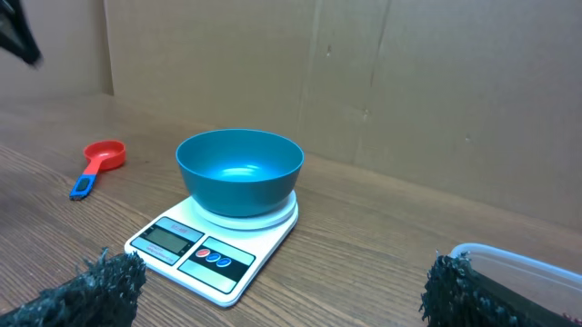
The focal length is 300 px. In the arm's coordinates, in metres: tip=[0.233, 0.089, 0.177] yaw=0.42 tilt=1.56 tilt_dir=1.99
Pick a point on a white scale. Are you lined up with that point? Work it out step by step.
White scale: at (205, 249)
Where the gripper would land if lowered vertically: below the image
Error right in the image ≈ -0.077 m
Error up in the image ≈ 0.192 m
Image right, in the arm's axes = (cos(yaw), sin(yaw)) = (cos(0.42), sin(0.42)) = (0.913, 0.408)
Image up, in the arm's axes = (-sin(yaw), cos(yaw)) = (-0.408, 0.913)
Move = error right · image right + error up · image up = -0.077 · (0.913, 0.408) + 0.192 · (-0.408, 0.913) = (-0.149, 0.144) m
Target = tip + move = (0.233, 0.089) + (-0.149, 0.144) = (0.084, 0.233) m
Distance to move = √((-0.149)² + 0.144²) = 0.207 m
Lined up (within 0.02 m)? 0.207 ≥ 0.02, so no
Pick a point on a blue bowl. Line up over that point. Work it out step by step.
Blue bowl: at (239, 163)
Where the gripper would land if lowered vertically: below the image
Error right in the image ≈ -0.065 m
Error up in the image ≈ 0.355 m
Image right, in the arm's axes = (cos(yaw), sin(yaw)) = (cos(0.42), sin(0.42)) = (0.913, 0.408)
Image up, in the arm's axes = (-sin(yaw), cos(yaw)) = (-0.408, 0.913)
Move = error right · image right + error up · image up = -0.065 · (0.913, 0.408) + 0.355 · (-0.408, 0.913) = (-0.204, 0.298) m
Target = tip + move = (0.233, 0.089) + (-0.204, 0.298) = (0.029, 0.387) m
Distance to move = √((-0.204)² + 0.298²) = 0.361 m
Lined up already (within 0.02 m)? 0.361 ≥ 0.02, so no
